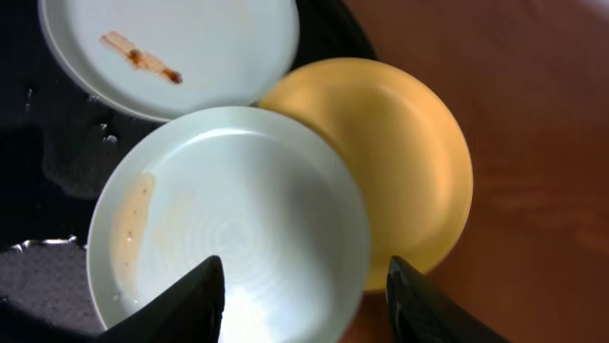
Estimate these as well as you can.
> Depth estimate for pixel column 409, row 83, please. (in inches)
Approximately 10.6 inches.
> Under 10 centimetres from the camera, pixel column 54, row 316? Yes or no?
no
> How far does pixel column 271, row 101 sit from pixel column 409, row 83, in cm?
Around 12.1 centimetres.
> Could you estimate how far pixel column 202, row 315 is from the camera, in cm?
About 7.9 centimetres.
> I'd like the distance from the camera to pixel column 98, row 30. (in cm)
The camera is 23.4 centimetres from pixel column 98, row 30.
